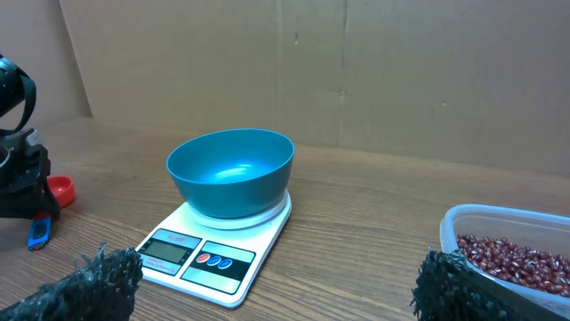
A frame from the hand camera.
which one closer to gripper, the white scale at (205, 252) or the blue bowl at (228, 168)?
Nearer: the white scale
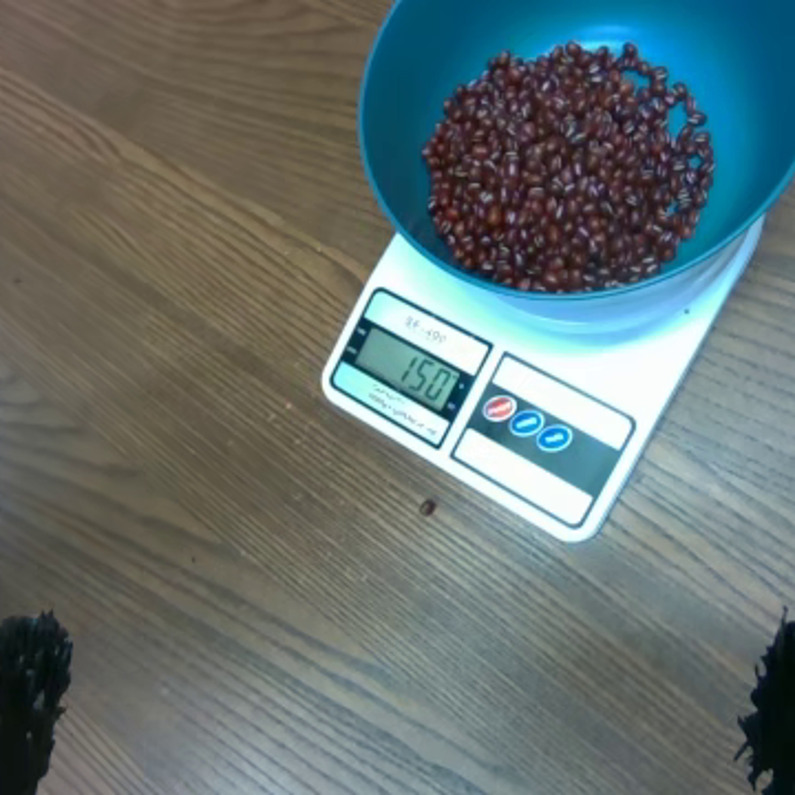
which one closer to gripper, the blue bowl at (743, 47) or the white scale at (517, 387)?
Nearer: the white scale
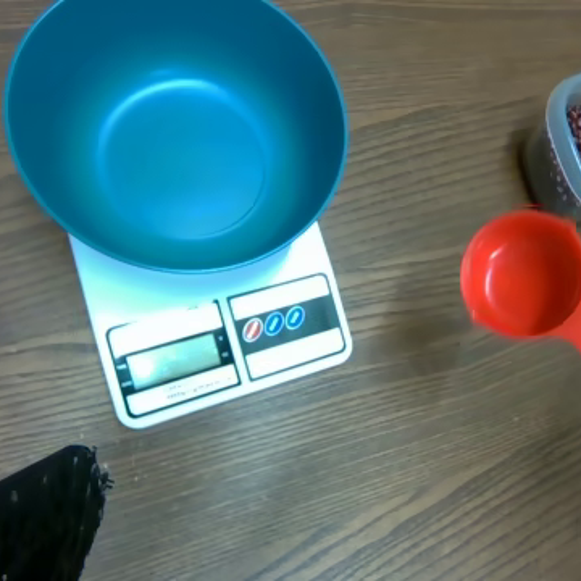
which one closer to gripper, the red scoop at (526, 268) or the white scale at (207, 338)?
Nearer: the red scoop
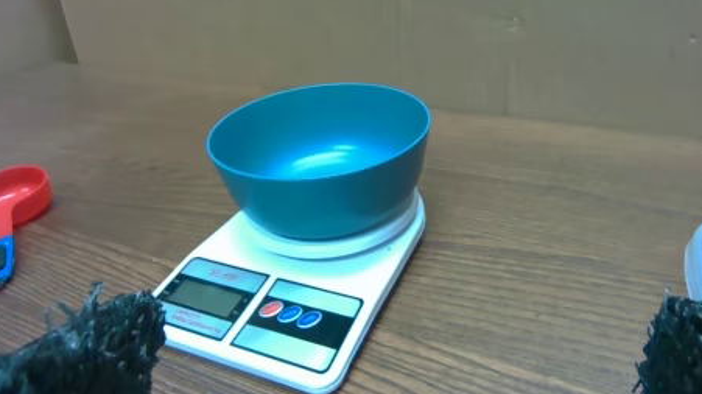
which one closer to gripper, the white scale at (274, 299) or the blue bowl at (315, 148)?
Nearer: the white scale
